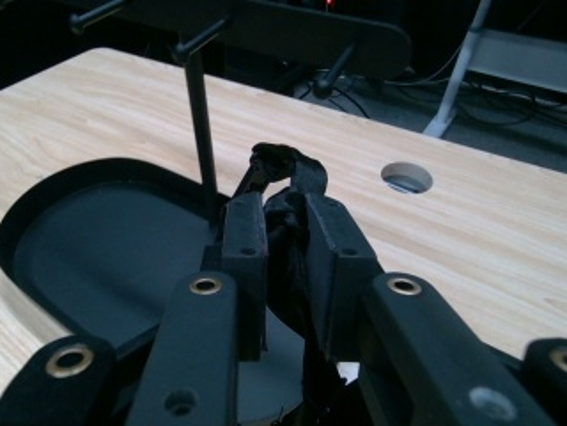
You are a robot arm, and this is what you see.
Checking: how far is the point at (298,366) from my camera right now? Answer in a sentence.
From where the picture was taken, the point at (298,366) is about 9.9 inches away.
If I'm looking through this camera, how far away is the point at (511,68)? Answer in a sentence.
The point at (511,68) has a depth from the camera of 54.5 inches.
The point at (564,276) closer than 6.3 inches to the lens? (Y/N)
N
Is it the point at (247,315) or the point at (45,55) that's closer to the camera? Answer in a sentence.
Out of the point at (247,315) and the point at (45,55), closest to the camera is the point at (247,315).
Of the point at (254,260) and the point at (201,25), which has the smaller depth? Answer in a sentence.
Between the point at (254,260) and the point at (201,25), the one more in the foreground is the point at (254,260).
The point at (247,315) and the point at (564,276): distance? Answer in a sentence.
Between the point at (247,315) and the point at (564,276), the distance is 12.8 inches.
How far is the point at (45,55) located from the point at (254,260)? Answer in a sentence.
The estimated distance from the point at (254,260) to the point at (45,55) is 53.8 inches.
